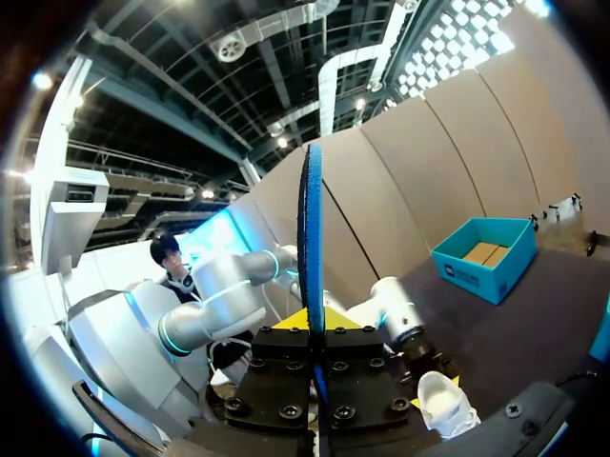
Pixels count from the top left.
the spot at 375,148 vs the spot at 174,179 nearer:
spot at 375,148
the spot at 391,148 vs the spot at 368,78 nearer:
spot at 391,148
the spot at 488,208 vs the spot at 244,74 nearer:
spot at 488,208
